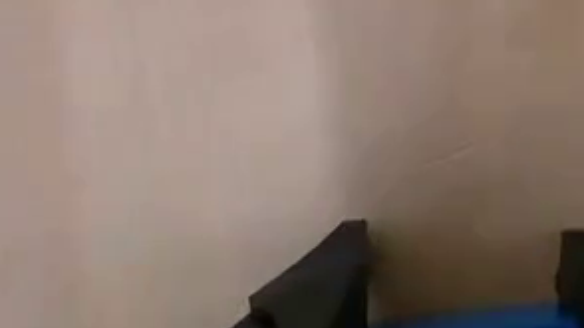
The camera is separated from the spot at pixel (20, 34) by 12 centimeters.
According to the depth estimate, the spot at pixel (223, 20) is 11 centimeters from the camera.
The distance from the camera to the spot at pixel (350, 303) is 8 centimeters.
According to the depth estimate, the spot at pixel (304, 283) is 8 centimeters from the camera.
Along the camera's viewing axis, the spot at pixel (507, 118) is 10 centimeters out.
